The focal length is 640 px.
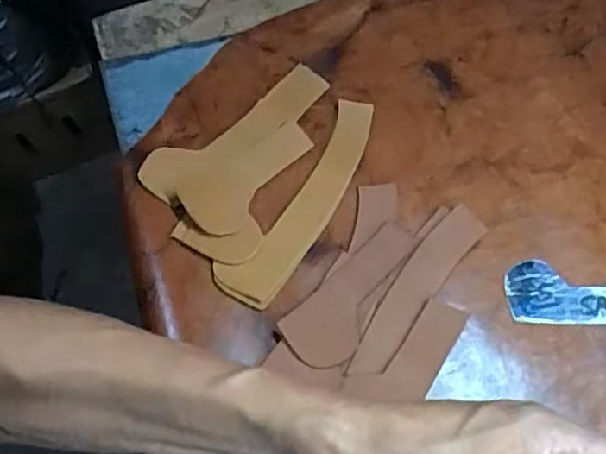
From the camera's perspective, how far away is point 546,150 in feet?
1.862

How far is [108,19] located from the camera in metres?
0.677

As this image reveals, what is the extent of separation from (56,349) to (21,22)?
4.086 feet

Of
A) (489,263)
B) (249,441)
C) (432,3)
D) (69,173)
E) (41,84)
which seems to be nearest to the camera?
(249,441)

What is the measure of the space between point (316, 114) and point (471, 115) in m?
0.143

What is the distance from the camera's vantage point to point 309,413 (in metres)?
0.267

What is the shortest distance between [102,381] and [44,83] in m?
1.305

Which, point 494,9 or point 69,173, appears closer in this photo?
point 494,9

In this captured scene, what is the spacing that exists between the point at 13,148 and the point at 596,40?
1314 mm

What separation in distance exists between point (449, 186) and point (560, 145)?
109mm

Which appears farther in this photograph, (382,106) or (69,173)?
(69,173)

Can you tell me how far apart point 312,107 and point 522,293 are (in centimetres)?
24.9

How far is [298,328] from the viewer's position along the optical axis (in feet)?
1.637

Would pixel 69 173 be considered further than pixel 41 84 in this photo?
Yes

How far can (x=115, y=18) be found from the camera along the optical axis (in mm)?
675

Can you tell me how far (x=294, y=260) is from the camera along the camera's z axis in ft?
1.735

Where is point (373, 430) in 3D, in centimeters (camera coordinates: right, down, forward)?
(2.8, 8.2, 25.9)

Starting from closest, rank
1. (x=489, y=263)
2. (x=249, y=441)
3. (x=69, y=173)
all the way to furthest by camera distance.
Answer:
1. (x=249, y=441)
2. (x=489, y=263)
3. (x=69, y=173)

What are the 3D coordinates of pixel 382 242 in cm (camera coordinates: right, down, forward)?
(6.6, 1.2, 52.6)

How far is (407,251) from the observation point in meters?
0.520

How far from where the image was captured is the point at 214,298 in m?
0.511

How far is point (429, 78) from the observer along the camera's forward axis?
0.611 m

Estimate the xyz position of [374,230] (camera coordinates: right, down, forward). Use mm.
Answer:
(59, 3, 535)
